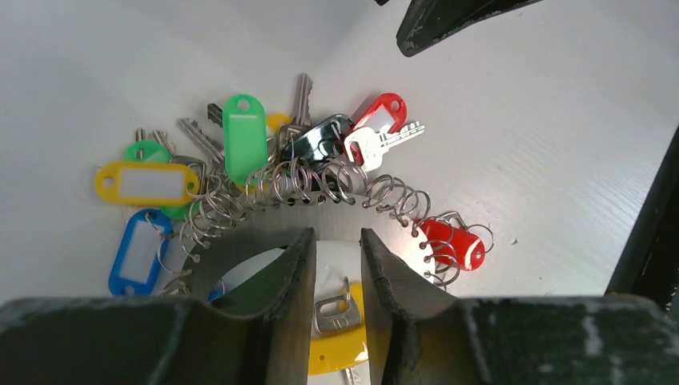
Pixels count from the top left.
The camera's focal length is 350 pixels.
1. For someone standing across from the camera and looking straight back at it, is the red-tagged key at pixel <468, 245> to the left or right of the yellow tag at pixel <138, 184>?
left
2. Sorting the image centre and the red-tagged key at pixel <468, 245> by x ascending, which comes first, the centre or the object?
the centre
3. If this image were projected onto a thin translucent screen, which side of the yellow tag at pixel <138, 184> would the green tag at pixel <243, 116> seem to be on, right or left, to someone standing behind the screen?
left
